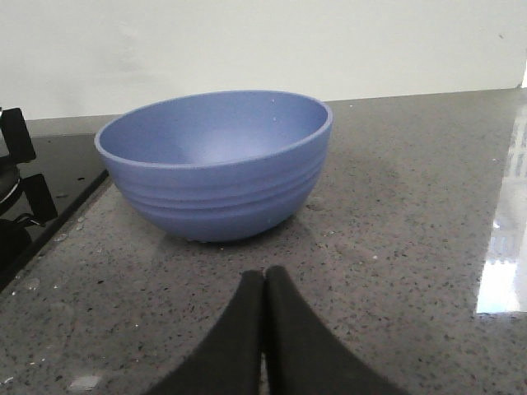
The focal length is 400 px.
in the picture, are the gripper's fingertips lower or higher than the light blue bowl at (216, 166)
The gripper's fingertips are lower in the picture.
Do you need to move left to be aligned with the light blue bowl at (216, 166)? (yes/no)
Yes.
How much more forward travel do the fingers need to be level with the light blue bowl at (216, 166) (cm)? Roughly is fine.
9 cm or so.
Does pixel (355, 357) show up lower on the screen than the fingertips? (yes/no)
Yes.
